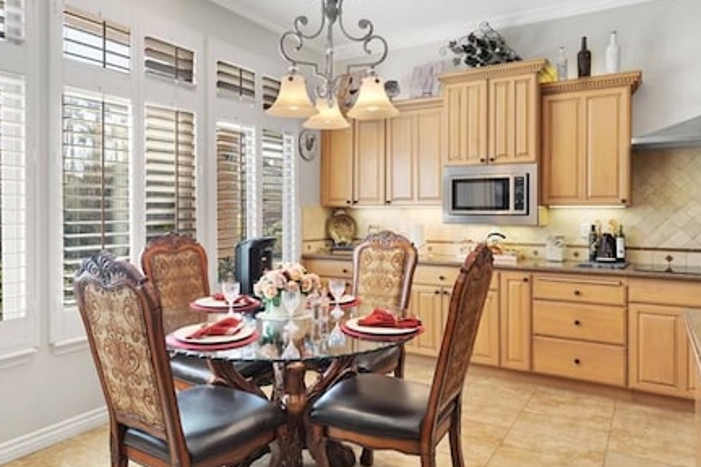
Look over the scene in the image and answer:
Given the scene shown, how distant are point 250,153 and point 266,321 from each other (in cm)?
212

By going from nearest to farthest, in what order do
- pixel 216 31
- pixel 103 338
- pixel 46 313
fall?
pixel 103 338 → pixel 46 313 → pixel 216 31

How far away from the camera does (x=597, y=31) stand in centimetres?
407

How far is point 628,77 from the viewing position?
12.2 feet

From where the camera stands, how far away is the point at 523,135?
13.1 ft

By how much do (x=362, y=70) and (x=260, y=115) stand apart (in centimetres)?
138

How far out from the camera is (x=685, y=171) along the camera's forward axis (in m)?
3.85

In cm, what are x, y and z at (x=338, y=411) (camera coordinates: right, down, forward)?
(-6, 73, 212)

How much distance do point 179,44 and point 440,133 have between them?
2269mm

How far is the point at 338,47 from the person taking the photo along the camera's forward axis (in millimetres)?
5064

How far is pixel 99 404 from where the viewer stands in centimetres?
304

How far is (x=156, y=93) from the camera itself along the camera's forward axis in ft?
10.6

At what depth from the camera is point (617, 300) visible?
11.9 ft

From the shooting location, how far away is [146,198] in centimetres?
320

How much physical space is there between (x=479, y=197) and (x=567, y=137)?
79cm

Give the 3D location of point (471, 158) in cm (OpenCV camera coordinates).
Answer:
(99, -63, 425)

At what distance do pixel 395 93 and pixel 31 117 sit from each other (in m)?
3.25

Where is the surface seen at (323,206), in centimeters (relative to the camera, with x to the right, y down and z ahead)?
(-28, -28, 514)

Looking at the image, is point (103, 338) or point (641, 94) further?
point (641, 94)

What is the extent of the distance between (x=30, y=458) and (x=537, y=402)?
3.12 metres

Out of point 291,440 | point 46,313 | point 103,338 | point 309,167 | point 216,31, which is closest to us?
point 103,338

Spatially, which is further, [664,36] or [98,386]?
[664,36]

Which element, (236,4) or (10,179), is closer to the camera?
(10,179)
